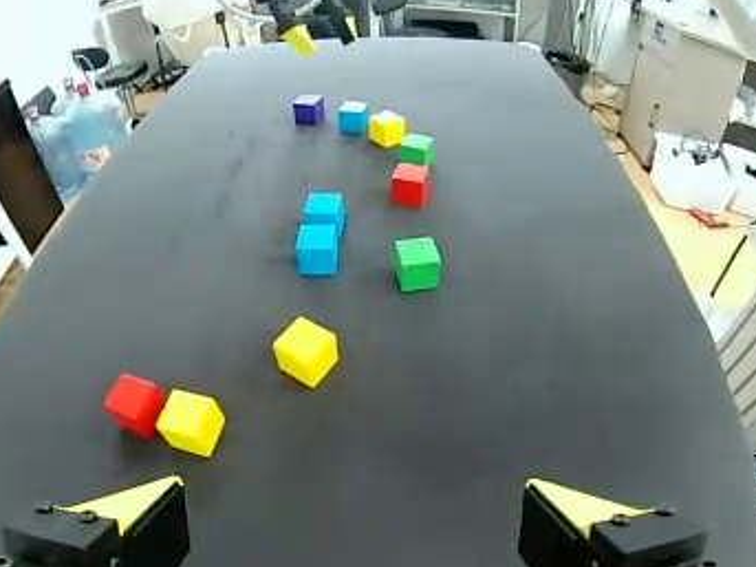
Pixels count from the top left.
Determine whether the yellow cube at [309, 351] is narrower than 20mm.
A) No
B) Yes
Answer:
A
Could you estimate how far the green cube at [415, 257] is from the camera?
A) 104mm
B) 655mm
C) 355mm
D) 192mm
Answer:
C
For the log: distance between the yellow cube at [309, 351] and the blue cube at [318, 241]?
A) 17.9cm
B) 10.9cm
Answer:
B
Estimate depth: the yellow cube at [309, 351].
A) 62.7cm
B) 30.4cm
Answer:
B
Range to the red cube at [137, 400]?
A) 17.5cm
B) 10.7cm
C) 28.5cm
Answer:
C
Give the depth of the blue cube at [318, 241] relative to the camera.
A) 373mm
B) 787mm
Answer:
A
